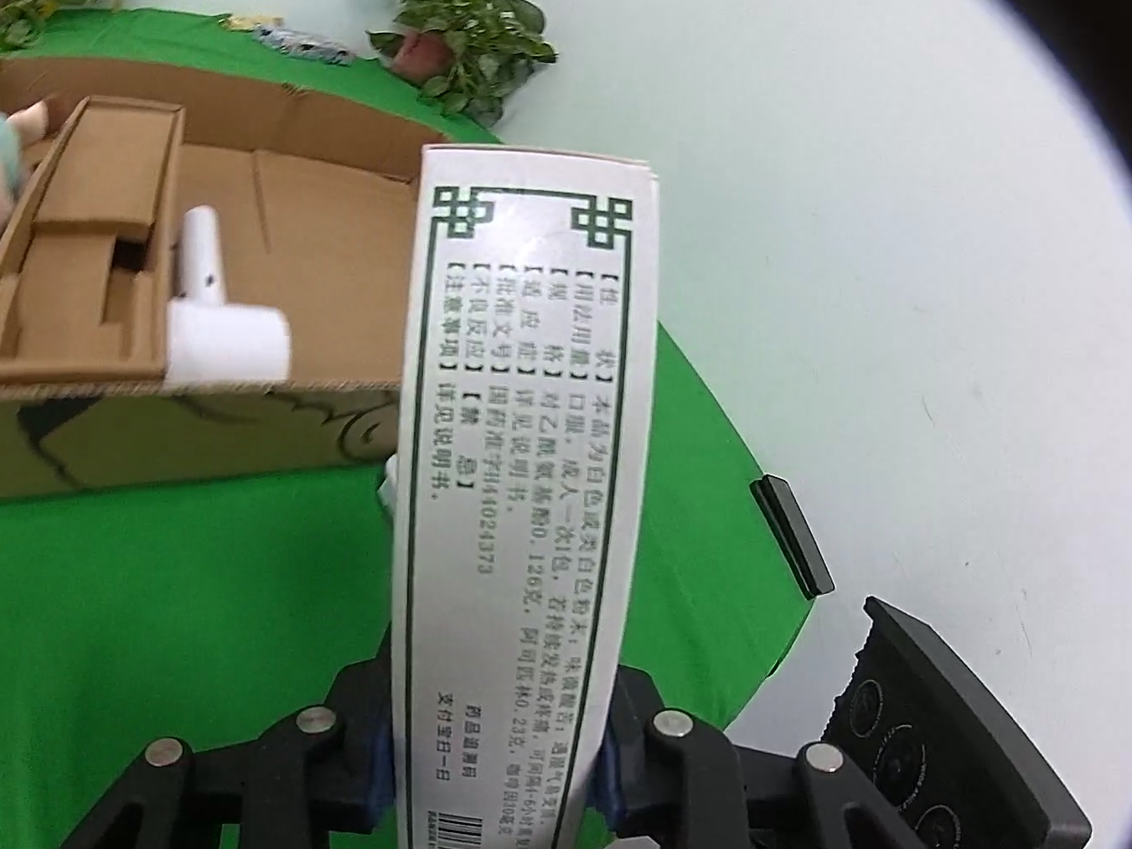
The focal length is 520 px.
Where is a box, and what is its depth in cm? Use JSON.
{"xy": [534, 271], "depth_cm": 6.6}
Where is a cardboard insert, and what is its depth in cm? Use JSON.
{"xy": [73, 298], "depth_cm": 15.2}
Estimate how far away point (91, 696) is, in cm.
12.5
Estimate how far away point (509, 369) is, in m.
0.069
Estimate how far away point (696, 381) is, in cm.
66.9
